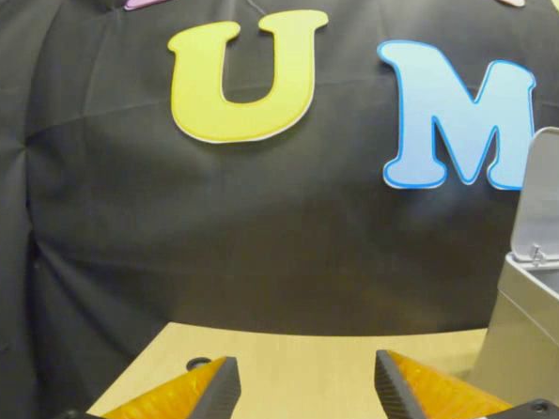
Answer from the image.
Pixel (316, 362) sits 0.52 metres from the camera.
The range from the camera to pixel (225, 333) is 0.63 metres.
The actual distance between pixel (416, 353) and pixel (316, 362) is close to 0.22 metres.
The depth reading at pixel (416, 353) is 0.51 metres.
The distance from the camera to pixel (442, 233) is 0.55 metres.
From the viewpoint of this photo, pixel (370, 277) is 0.58 metres away.
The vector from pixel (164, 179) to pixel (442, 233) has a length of 0.59 metres.
